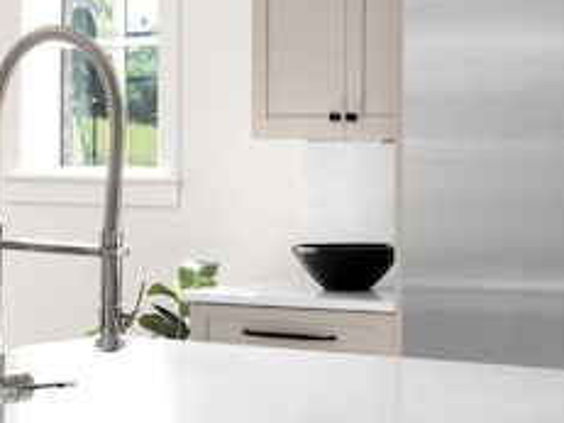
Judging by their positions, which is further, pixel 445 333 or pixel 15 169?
pixel 15 169

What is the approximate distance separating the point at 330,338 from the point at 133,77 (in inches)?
68.9

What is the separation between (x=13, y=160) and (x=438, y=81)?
237 cm

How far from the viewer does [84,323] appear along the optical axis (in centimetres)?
593

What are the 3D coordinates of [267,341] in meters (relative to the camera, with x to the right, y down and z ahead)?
(-0.04, 0.37, 4.53)

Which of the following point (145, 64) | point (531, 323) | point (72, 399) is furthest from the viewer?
point (145, 64)

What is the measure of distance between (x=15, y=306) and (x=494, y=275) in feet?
8.37

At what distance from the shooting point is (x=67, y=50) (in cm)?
617

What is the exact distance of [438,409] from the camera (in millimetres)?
2312

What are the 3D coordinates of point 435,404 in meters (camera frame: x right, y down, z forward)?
(0.23, 0.29, 2.36)

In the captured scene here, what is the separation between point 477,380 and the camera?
8.60ft

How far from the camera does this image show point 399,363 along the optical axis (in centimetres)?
286

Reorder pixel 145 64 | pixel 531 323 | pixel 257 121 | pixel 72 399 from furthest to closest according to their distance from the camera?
pixel 145 64 → pixel 257 121 → pixel 531 323 → pixel 72 399

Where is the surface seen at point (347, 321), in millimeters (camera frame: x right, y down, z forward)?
(183, 306, 4417)

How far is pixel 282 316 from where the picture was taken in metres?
4.51

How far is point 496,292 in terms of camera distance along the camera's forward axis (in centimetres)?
408

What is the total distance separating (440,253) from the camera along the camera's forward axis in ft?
13.7

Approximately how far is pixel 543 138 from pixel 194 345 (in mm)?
1273

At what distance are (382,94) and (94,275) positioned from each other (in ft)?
5.65

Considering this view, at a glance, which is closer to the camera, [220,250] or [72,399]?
[72,399]

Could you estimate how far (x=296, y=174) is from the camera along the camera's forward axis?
5.31m

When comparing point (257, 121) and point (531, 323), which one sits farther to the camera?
point (257, 121)

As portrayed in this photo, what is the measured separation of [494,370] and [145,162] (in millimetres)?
3207
